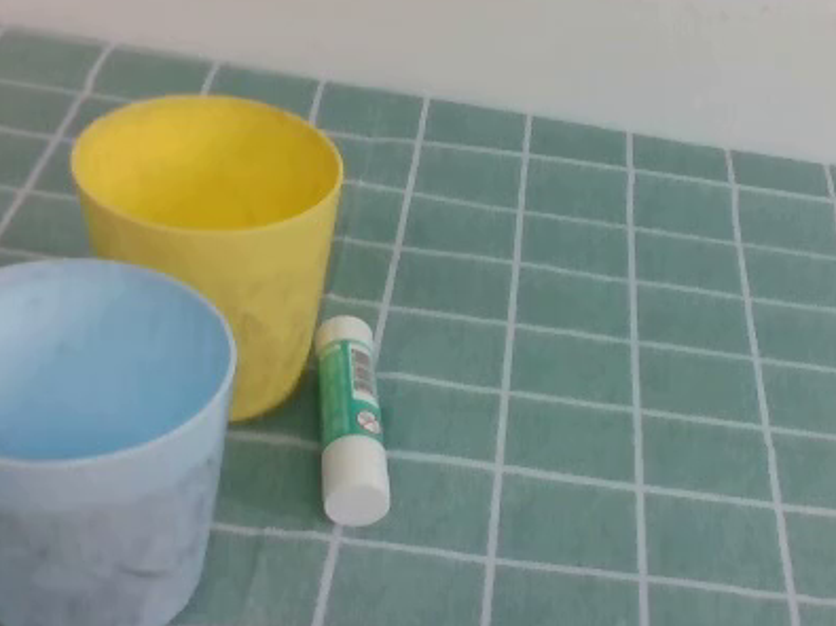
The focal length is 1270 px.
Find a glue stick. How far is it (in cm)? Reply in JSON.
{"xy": [356, 495], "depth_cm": 39.8}
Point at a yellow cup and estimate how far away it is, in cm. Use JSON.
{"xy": [212, 193], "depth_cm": 43.7}
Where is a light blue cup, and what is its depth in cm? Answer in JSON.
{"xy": [66, 385], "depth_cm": 36.0}
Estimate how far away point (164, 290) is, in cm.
34.6
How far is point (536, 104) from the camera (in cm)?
63.0
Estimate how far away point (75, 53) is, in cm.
60.1
